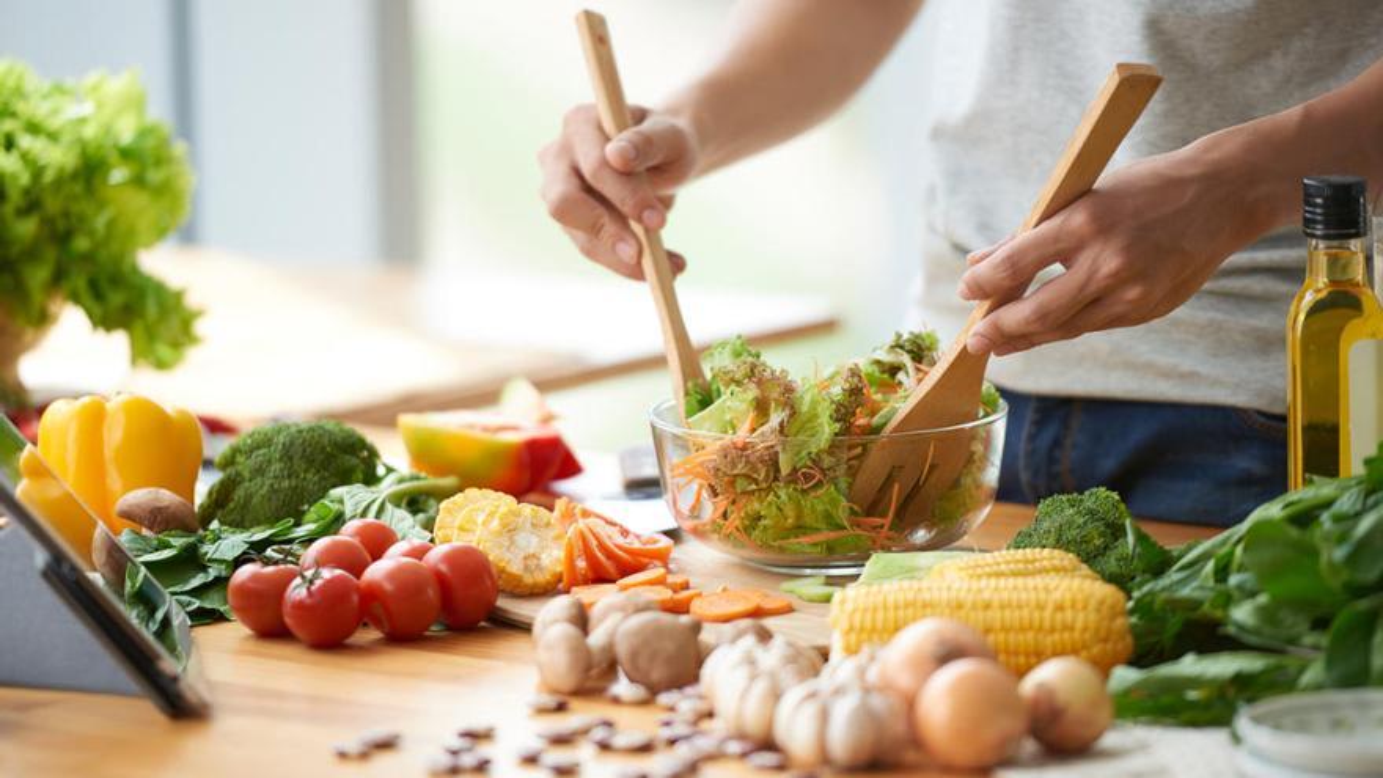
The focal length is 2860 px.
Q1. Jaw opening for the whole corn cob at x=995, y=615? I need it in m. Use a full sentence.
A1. The width of the whole corn cob at x=995, y=615 is 0.04 m.

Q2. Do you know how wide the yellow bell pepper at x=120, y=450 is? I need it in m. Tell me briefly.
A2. The yellow bell pepper at x=120, y=450 measures 0.09 m across.

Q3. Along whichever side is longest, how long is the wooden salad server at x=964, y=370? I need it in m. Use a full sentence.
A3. In real life, the wooden salad server at x=964, y=370 is about 0.30 m long.

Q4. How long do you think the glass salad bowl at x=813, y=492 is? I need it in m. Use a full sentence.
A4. Measured along its longest side, the glass salad bowl at x=813, y=492 is about 0.19 m.

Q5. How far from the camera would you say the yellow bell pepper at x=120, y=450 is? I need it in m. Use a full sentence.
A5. In camera coordinates, the yellow bell pepper at x=120, y=450 has a depth of 1.79 m.

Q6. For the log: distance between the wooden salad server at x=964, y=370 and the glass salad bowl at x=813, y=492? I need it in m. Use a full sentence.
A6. The straight-line distance between the wooden salad server at x=964, y=370 and the glass salad bowl at x=813, y=492 is 0.11 m.

